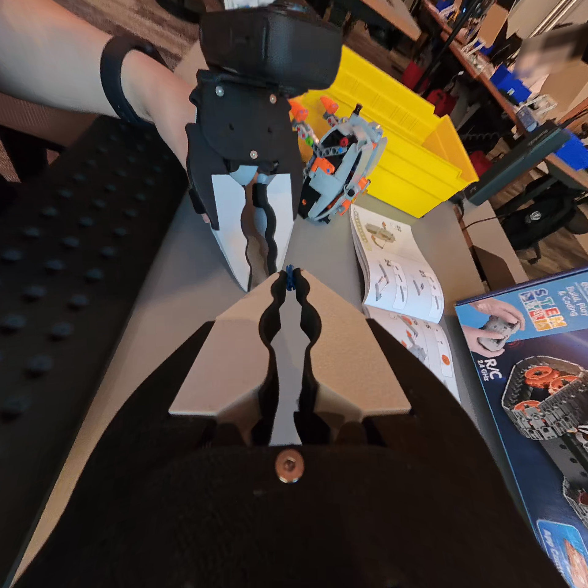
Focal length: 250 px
distance from camera to the spot at pixel (333, 347)?
=> Its depth is about 83 mm.
What is the distance between the camera and the spot at pixel (11, 247)?
=> About 165 mm.
Camera distance of the spot at pixel (498, 306)?
=> Its depth is about 303 mm.
Measure the spot at pixel (51, 468) to the spot at pixel (11, 247), straight line.
=> They're about 142 mm apart.
From where this photo was taken, how far away is the spot at pixel (247, 371)?
=> 75 mm.
Let me know the depth of the spot at pixel (51, 468).
=> Depth: 135 mm.
How far from the camera would you say the spot at pixel (386, 324) is?
=> I'd estimate 287 mm.
camera to the spot at pixel (143, 109) distance pls
=> Close to 233 mm.
